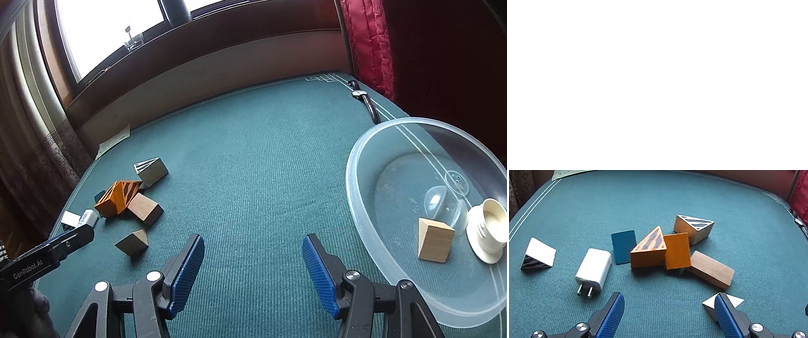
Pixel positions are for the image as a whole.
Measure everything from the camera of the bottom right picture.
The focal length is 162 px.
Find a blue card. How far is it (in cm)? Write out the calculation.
Position in the image: (624, 246)
Endpoints: (622, 232), (627, 263)
Apparent size = sqrt((627 - 622)^2 + (263 - 232)^2) = 31 px
Real size: about 3.9 cm
Depth = focal length * real size / apparent size = 162 * 3.9 / 31 = 20.4 cm
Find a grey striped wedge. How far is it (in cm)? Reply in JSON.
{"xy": [694, 228], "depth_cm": 21.6}
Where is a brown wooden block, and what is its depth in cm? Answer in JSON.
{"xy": [711, 268], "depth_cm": 19.4}
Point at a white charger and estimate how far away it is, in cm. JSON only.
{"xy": [593, 270], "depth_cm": 16.0}
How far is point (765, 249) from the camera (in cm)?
26.0
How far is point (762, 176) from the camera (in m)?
0.484
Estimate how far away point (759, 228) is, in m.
0.304
